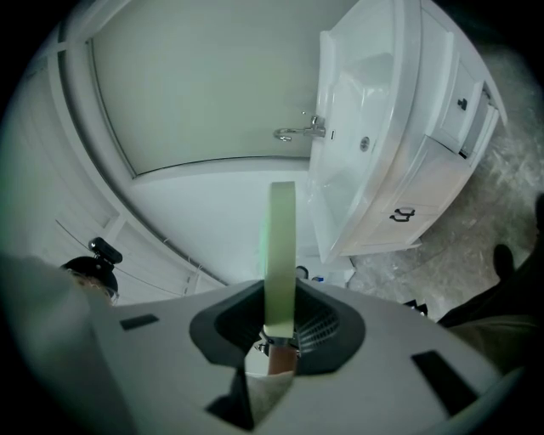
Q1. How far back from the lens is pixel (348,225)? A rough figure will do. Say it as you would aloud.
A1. Fifteen inches.

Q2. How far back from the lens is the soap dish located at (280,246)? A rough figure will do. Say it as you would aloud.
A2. Four inches.

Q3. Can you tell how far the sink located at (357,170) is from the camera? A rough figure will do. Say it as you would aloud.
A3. Twenty-one inches.

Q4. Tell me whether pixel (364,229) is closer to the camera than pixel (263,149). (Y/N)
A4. Y.

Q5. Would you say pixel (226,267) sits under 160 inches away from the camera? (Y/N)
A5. Y.

